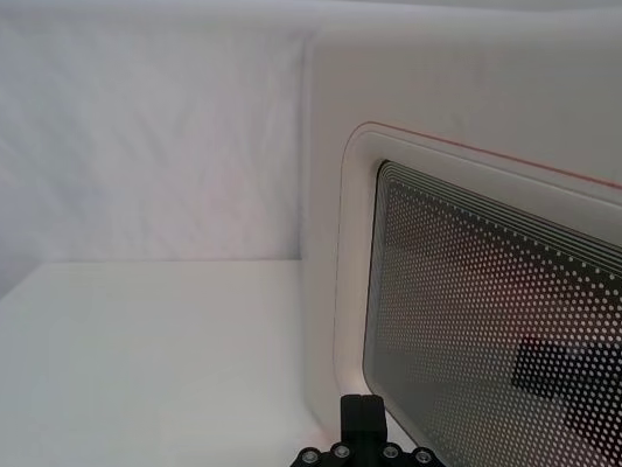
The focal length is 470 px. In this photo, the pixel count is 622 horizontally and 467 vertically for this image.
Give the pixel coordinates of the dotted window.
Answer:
(517, 314)

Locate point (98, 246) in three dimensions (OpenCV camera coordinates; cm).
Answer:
(-25.2, 1.6, 56.3)

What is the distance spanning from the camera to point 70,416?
1.104ft

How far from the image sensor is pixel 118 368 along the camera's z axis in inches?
15.23

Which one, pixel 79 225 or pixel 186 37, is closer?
pixel 186 37

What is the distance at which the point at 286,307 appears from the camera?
1.586 ft

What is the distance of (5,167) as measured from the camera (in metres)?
0.518

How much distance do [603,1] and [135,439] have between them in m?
0.725

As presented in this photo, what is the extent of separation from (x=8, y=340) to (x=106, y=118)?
0.241m

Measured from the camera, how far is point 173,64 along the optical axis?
493mm

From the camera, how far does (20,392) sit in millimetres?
356

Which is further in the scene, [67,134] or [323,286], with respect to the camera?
[67,134]

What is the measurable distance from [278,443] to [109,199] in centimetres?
35.9

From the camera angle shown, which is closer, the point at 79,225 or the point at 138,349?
the point at 138,349

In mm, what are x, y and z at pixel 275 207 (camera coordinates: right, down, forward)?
(-42, -32, 568)

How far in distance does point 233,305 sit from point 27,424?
205 mm

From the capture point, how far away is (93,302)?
1.567 ft

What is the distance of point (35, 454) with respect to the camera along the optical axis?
11.99 inches
